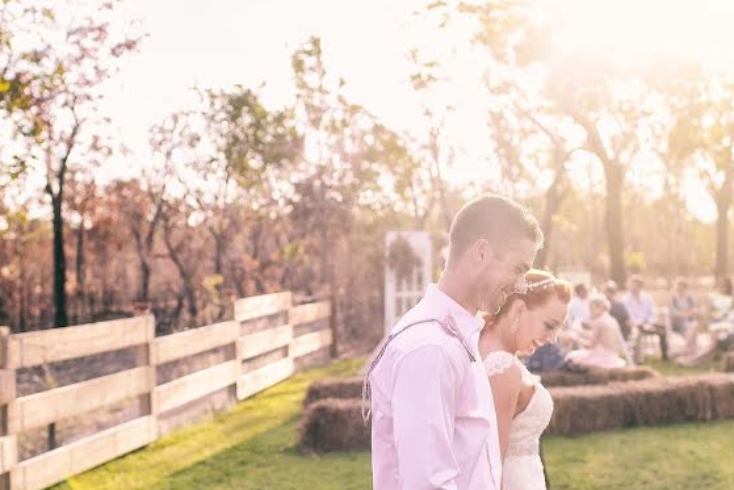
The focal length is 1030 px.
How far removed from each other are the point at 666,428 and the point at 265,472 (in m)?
4.36

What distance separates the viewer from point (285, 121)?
21.9 m

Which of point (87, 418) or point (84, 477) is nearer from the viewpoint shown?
point (84, 477)

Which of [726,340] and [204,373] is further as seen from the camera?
[726,340]

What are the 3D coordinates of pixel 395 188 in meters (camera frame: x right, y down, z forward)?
(0.74, -1.47, 27.00)

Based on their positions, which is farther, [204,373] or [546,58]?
[546,58]

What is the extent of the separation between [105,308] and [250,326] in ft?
39.9

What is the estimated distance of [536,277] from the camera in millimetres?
4610

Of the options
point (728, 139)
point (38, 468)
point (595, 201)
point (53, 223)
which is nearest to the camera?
point (38, 468)

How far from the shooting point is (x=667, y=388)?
1107 cm

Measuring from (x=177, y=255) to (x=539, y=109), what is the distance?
997 cm

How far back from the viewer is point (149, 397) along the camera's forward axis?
1011cm

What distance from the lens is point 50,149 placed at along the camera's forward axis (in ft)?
68.0

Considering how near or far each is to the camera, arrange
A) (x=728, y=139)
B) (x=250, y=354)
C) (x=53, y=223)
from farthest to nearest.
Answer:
(x=728, y=139) > (x=53, y=223) > (x=250, y=354)

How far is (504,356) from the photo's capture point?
3809 mm

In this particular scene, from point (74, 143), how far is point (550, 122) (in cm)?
1253

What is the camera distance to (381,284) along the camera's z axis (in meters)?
23.4

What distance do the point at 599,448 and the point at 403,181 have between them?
59.0 feet

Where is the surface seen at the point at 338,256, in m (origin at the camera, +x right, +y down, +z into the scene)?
(-0.71, 0.29, 25.14)

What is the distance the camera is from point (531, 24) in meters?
24.4

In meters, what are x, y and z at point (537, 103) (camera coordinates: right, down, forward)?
(4.28, -3.56, 26.36)

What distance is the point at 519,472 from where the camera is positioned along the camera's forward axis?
4.14 metres

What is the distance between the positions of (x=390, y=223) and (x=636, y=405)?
15564mm
